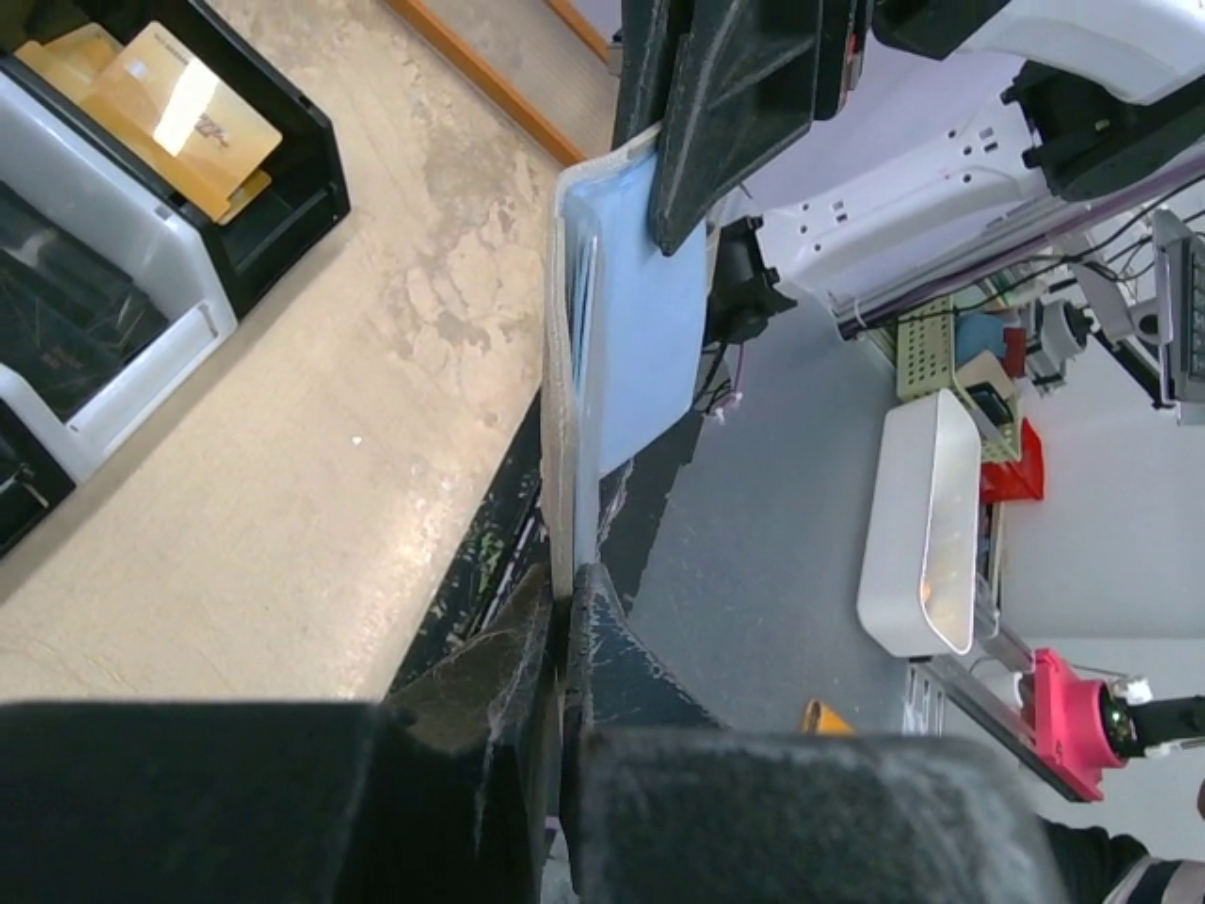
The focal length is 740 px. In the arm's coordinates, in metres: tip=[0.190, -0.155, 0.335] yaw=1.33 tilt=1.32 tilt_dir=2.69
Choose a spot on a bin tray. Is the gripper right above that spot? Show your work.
Bin tray: pixel (179, 113)
Going straight down, the gripper lands at: (208, 701)
Error right in the picture ≈ -0.088 m
Error up in the picture ≈ 0.315 m
Picture right, in the arm's axes = (cos(yaw), sin(yaw)) = (cos(1.33), sin(1.33)) = (0.238, 0.971)
Picture up, in the arm's axes = (-sin(yaw), cos(yaw)) = (-0.971, 0.238)
Move = error right × picture right + error up × picture up = -0.088 × (0.238, 0.971) + 0.315 × (-0.971, 0.238) = (-0.327, -0.010) m
New position = tip + move = (0.190, -0.155) + (-0.327, -0.010) = (-0.137, -0.165) m
Distance to move = √((-0.327)² + (-0.010)²) = 0.327 m
Lined up (within 0.02 m)? 0.327 ≥ 0.02, so no
